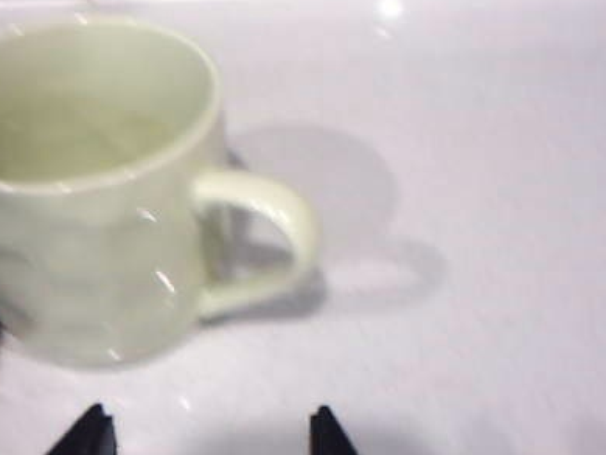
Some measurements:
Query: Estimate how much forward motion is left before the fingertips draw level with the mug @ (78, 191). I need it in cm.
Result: approx. 8.6 centimeters
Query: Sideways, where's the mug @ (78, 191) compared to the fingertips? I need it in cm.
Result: left: 4.5 centimeters
